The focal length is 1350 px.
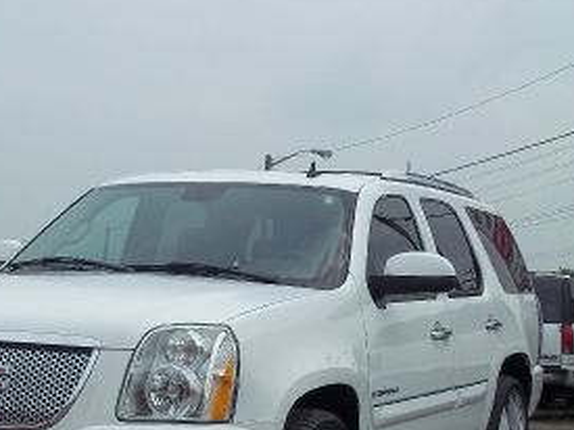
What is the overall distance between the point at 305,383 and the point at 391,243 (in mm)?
1523

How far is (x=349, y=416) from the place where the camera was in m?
5.62

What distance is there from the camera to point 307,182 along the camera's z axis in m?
6.40

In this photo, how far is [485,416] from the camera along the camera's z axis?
7.38m

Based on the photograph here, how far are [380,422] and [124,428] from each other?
1.61m

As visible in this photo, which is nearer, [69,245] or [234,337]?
[234,337]

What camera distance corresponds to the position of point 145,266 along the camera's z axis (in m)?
5.89

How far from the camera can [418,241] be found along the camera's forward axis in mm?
6811

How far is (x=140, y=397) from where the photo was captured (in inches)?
184

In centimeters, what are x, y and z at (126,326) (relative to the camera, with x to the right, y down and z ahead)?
(-56, 39, 473)

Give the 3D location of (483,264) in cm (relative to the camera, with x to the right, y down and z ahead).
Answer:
(111, 28, 766)

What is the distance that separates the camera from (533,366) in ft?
27.0

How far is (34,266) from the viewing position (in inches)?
243

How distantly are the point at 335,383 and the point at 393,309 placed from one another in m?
0.85

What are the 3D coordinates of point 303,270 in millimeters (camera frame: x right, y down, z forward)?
(71, 237, 5781)

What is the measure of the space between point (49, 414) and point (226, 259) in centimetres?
144

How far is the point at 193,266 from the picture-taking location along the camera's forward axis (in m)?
5.80

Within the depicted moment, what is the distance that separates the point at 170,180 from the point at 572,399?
448 inches

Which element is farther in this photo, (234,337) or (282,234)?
(282,234)

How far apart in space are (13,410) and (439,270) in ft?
6.70
